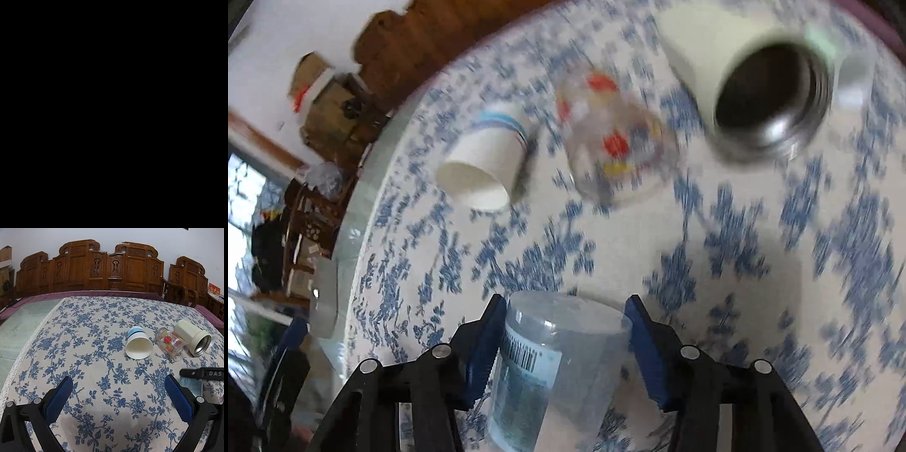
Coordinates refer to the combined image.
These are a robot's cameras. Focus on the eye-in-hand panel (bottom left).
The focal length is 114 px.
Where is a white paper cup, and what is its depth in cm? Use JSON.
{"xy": [138, 342], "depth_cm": 28.4}
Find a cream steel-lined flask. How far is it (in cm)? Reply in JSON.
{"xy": [192, 337], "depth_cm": 30.7}
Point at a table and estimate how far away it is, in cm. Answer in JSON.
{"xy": [86, 348], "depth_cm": 32.4}
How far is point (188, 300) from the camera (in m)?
0.879
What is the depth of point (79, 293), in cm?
109.6
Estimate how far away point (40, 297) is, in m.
1.049
